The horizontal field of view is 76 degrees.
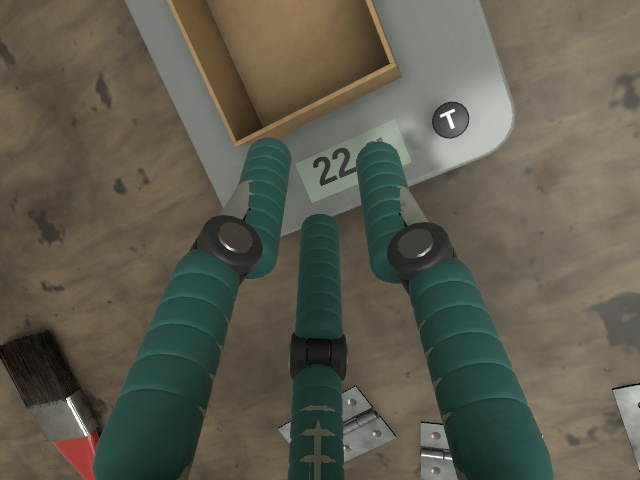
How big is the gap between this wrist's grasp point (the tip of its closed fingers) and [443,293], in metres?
0.06

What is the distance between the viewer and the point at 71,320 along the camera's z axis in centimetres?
33.2

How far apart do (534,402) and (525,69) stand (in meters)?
0.20

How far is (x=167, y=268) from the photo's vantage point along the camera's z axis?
11.65 inches

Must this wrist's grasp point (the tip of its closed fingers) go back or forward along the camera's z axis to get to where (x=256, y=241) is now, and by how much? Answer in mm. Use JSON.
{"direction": "back", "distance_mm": 39}

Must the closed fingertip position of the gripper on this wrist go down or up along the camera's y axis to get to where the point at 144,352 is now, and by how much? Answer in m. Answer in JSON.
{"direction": "down", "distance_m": 0.030}

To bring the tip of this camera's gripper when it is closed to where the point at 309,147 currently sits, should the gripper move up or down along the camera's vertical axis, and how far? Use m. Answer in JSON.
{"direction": "up", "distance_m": 0.040}

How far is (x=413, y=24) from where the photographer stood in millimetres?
200

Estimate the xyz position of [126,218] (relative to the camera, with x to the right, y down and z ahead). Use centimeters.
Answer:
(-13.8, -1.5, 29.3)

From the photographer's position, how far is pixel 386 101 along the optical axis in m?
0.21

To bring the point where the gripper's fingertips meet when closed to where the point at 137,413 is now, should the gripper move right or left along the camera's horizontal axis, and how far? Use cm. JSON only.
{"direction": "left", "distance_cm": 2.7}

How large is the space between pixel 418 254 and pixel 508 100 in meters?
0.15

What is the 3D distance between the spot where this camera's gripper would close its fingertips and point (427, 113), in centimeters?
11.0

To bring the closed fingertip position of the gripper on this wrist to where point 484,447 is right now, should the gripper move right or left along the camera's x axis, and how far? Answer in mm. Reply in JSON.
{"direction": "right", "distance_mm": 23}

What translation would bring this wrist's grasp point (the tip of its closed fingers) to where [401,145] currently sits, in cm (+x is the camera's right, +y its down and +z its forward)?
(4.2, -3.9, 8.7)

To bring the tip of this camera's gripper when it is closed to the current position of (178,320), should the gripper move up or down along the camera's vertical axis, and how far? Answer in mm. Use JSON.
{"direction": "down", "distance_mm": 25}

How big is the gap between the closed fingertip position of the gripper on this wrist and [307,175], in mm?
107

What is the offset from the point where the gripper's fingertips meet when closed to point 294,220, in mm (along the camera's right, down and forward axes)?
(-16, 0, 113)

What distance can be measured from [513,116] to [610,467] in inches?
8.95

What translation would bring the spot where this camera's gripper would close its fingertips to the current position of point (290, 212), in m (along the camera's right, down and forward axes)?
(-0.018, -0.005, 0.113)
